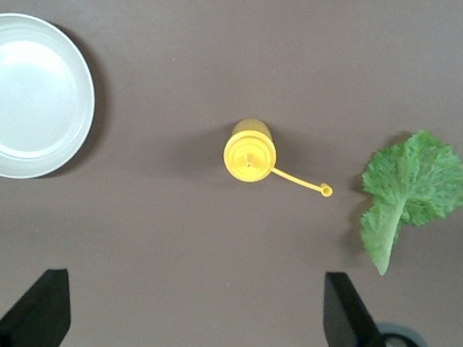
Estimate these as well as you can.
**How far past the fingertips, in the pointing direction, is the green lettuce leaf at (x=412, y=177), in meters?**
0.337 m forward.

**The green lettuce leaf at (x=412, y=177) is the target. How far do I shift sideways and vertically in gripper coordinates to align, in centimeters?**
You'd move 22.8 cm to the right and 4.2 cm down.

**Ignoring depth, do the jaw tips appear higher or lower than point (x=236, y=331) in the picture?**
In the picture, the jaw tips appear higher than point (x=236, y=331).

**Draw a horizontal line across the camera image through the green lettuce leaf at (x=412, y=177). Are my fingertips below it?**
Yes.

